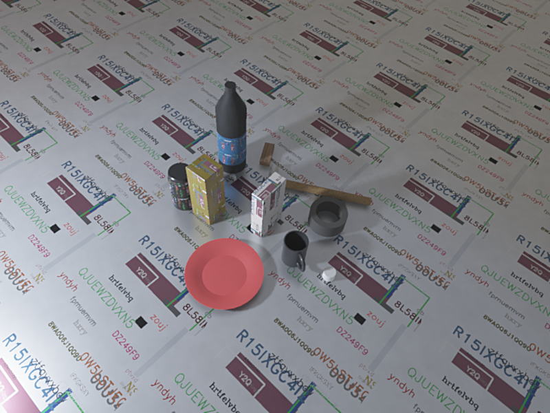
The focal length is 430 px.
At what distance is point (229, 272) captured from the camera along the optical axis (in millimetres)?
1143

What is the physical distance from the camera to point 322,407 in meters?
0.96

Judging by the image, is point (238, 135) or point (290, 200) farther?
point (290, 200)

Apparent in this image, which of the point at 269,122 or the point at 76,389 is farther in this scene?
the point at 269,122

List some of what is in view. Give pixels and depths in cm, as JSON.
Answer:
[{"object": "hammer", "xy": [322, 190], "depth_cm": 130.1}, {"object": "block", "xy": [267, 154], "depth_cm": 138.0}, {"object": "box", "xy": [206, 188], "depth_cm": 109.4}, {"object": "plate", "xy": [223, 273], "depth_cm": 114.0}]

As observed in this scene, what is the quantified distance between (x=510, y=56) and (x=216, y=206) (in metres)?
1.48

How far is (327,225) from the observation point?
1.20 meters

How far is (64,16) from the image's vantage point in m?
1.79

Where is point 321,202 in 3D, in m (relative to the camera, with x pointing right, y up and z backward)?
(0.136, 0.013, -1.245)

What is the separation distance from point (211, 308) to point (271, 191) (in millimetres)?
329

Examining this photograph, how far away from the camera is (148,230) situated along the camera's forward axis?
120.8 centimetres

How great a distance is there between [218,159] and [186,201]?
0.19 metres

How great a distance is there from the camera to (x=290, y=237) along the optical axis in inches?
45.48

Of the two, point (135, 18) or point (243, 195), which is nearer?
point (243, 195)

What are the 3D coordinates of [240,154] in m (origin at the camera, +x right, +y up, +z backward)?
(-0.103, 0.158, -1.292)

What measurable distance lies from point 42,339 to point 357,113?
120.5 centimetres

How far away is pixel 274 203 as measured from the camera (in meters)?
1.15

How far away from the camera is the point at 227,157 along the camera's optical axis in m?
1.29
